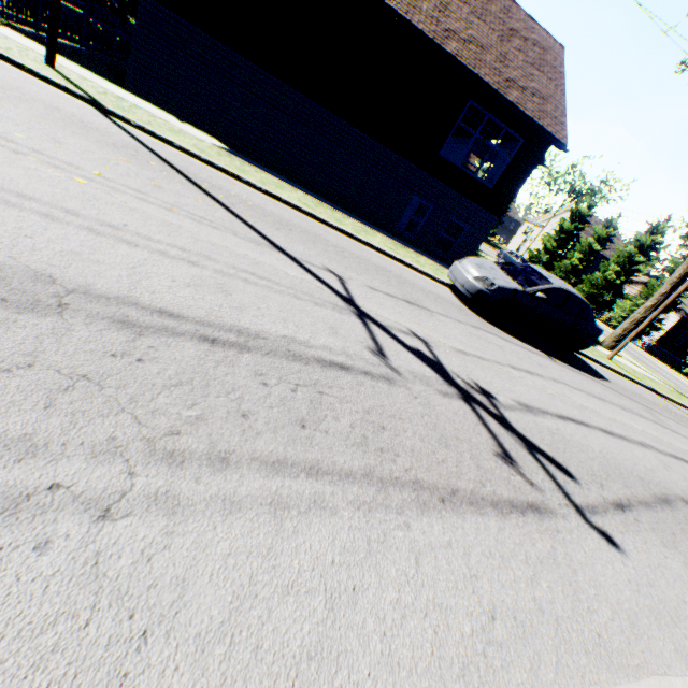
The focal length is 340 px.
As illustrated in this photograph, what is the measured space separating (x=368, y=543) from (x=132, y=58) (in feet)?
52.6

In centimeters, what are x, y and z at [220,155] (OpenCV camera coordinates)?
(-314, -482, 879)

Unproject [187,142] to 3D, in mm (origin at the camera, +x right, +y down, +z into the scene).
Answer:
(-3669, -4729, 8070)

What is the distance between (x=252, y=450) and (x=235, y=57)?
47.8 ft

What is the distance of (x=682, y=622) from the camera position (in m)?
2.82

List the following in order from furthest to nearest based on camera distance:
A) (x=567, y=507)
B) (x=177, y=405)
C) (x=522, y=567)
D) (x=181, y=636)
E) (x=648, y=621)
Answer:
1. (x=567, y=507)
2. (x=648, y=621)
3. (x=522, y=567)
4. (x=177, y=405)
5. (x=181, y=636)

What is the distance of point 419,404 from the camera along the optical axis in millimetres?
3592

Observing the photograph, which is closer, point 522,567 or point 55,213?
point 522,567

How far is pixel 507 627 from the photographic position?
198 centimetres

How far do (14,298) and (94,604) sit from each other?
1918 mm

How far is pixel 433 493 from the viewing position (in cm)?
258

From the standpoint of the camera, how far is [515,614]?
208cm

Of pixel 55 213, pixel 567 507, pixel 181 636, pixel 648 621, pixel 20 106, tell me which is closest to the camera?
pixel 181 636

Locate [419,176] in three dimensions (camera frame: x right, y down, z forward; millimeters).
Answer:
(3162, -6974, 14352)

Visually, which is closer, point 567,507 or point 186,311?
point 186,311

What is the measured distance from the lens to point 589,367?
1080 centimetres

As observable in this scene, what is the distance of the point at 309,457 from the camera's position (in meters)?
2.27

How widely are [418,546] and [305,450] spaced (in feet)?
2.99

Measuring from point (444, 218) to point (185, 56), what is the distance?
11.3 m

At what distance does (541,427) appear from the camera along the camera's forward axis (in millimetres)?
4742

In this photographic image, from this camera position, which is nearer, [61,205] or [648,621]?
[648,621]

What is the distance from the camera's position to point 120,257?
3.08 meters

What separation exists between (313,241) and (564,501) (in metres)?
5.70
